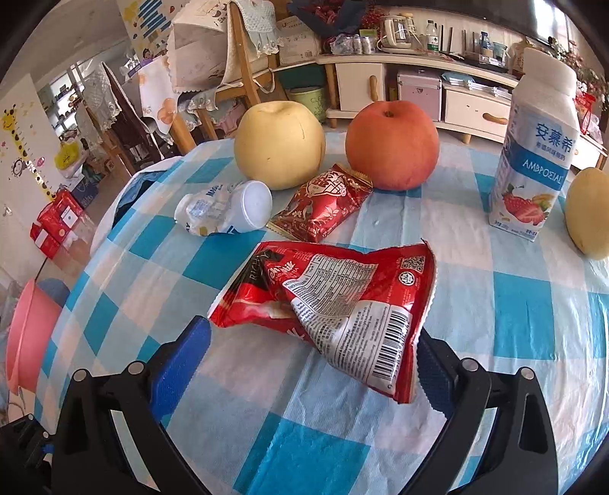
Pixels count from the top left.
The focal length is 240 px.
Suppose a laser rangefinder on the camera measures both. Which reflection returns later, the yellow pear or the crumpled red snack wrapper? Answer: The yellow pear.
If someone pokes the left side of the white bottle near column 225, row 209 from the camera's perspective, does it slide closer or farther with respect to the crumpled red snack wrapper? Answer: Closer.
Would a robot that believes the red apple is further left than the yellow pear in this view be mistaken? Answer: Yes.
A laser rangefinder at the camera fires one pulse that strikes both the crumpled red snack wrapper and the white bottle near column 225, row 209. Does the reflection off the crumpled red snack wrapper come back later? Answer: No.
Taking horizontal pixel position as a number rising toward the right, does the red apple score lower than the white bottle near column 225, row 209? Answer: No.
